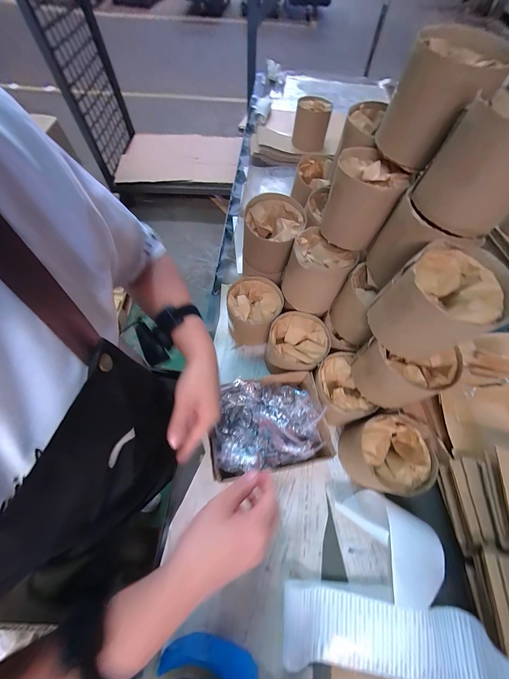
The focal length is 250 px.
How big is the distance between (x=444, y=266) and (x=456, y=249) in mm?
27

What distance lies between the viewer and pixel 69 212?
0.17 metres

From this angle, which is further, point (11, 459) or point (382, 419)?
point (382, 419)

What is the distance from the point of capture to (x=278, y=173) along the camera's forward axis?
88.6cm

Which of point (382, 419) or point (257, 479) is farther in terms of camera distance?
point (382, 419)

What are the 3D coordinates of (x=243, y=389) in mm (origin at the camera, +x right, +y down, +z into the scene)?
(-21, 91, 457)

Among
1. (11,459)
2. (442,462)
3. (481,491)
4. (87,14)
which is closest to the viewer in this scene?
(11,459)

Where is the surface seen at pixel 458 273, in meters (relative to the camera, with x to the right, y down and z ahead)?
(0.258, -0.083, 0.311)

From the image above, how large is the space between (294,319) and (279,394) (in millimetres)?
154

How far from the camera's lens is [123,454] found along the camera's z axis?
10.65 inches

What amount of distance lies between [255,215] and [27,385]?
17.46 inches

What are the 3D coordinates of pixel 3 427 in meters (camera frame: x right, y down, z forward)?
(-0.145, 0.051, 0.146)

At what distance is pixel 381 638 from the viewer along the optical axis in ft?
1.20

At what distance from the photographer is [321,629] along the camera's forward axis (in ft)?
1.20

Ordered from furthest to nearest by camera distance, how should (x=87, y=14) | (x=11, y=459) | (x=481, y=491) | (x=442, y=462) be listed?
1. (x=87, y=14)
2. (x=442, y=462)
3. (x=481, y=491)
4. (x=11, y=459)

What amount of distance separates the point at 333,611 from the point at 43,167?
0.62 metres

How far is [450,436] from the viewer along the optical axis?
18.24 inches

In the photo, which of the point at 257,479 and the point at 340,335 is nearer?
the point at 257,479

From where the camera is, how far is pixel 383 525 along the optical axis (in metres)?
0.39

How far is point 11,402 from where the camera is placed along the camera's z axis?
0.489ft

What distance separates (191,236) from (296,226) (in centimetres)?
151.6

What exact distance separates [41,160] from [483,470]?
26.32 inches

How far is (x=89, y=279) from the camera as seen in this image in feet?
0.68
